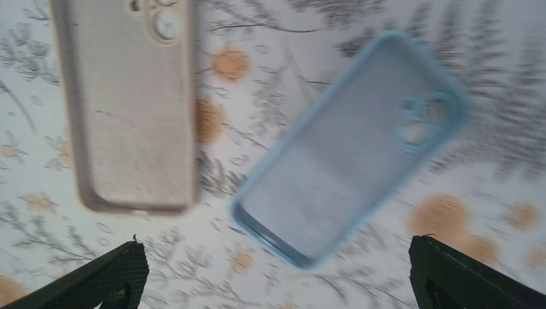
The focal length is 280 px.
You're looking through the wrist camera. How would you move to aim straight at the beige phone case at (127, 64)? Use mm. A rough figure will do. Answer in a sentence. You point straight at the beige phone case at (127, 64) after moving 92 millimeters left and 51 millimeters up.
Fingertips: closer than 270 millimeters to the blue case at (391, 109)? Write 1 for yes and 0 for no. 1
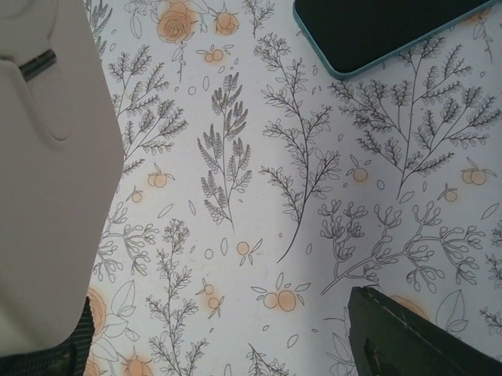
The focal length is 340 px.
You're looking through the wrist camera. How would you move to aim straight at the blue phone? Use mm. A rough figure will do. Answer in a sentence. You point straight at the blue phone after moving 89 millimeters right and 72 millimeters up.
